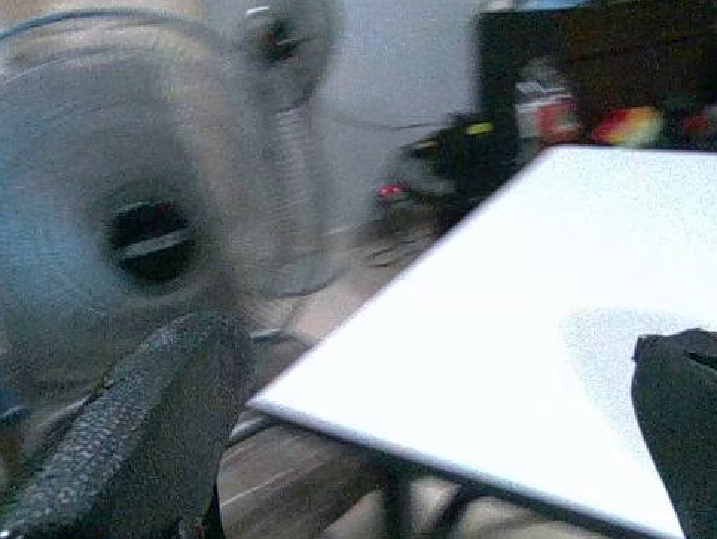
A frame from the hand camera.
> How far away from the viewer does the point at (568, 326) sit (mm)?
460 mm.
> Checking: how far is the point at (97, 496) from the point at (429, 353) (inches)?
16 in.
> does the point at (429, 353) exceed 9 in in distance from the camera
Yes.
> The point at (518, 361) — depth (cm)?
43 cm.
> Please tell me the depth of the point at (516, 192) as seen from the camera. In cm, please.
77 cm.
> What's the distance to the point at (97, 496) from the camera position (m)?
0.06 m.
